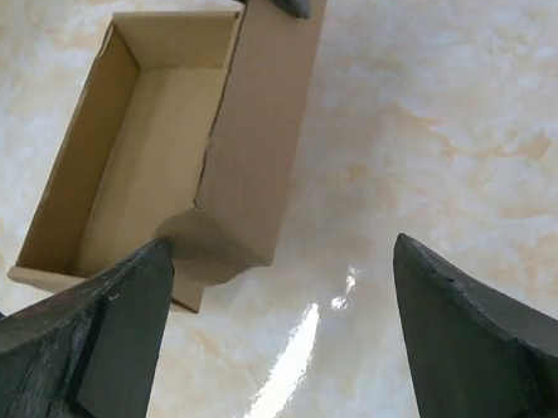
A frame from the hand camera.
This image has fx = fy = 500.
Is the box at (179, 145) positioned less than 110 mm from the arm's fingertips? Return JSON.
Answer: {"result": false}
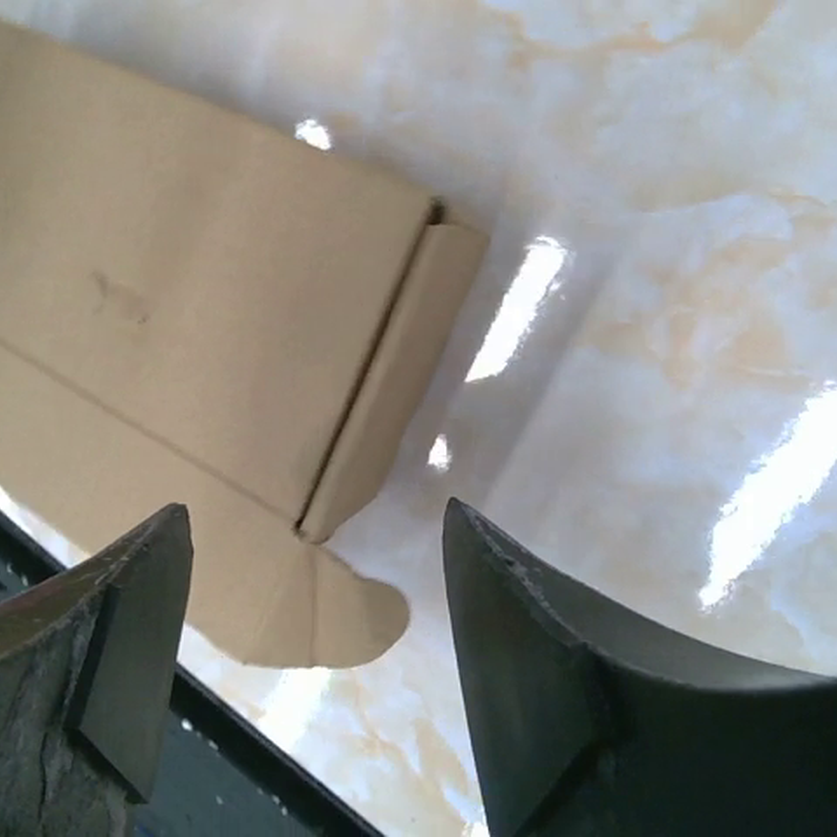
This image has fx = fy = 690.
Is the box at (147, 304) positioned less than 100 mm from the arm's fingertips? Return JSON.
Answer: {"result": true}
